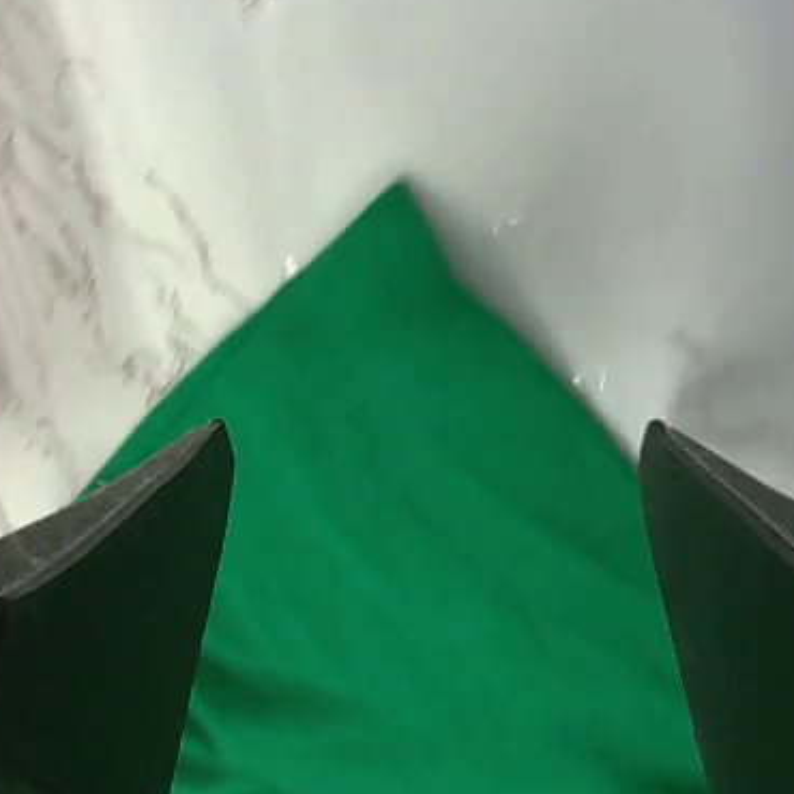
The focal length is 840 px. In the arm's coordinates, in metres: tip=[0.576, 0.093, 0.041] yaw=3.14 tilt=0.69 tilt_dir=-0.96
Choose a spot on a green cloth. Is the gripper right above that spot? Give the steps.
Green cloth: pixel (436, 657)
Spot straight below the gripper: (484, 402)
Gap right in the picture ≈ -0.012 m
Gap up in the picture ≈ -0.067 m
Picture right, in the arm's axes = (cos(yaw), sin(yaw)) = (cos(3.14), sin(3.14)) = (-1.000, 0.002)
Picture up, in the arm's axes = (-sin(yaw), cos(yaw)) = (-0.002, -1.000)
Move = gap right × picture right + gap up × picture up = -0.012 × (-1.000, 0.002) + (-0.067) × (-0.002, -1.000) = (0.012, 0.067) m
Target = tip + move = (0.576, 0.093) + (0.012, 0.067) = (0.588, 0.160) m
Length of the move = √(0.012² + 0.067²) = 0.068 m
Lined up (within 0.02 m)? 0.068 ≥ 0.02, so no
